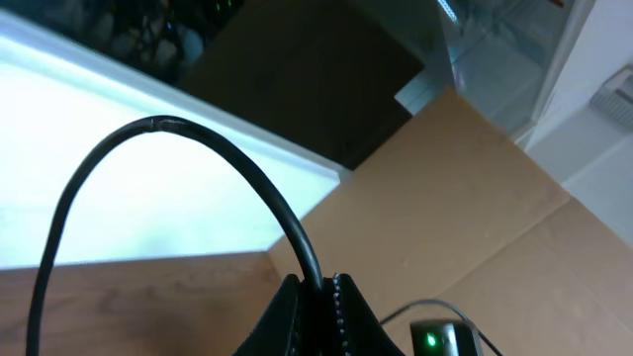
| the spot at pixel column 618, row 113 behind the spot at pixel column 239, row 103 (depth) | 79.5 inches. |
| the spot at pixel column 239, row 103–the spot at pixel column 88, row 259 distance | 18.2 inches. |
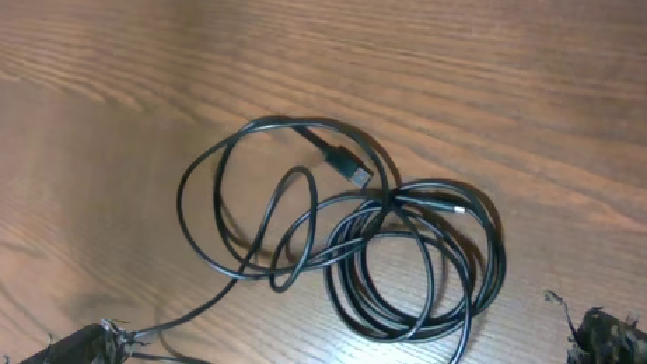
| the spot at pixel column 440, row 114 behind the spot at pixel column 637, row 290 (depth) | 2.7 inches. |
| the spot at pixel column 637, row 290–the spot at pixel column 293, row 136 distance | 10.5 inches. |
